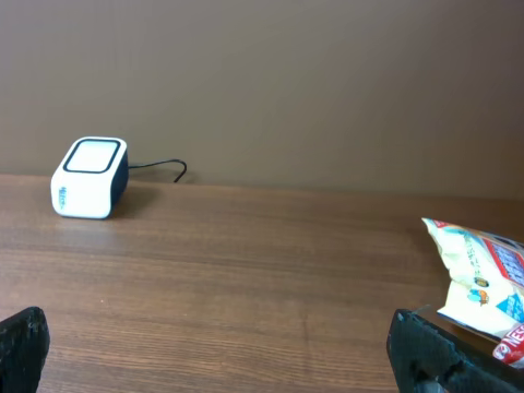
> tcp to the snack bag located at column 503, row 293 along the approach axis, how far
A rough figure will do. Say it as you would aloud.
Nineteen centimetres.
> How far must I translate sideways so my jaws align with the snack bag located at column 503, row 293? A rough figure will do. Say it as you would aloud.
Right: twenty-seven centimetres.
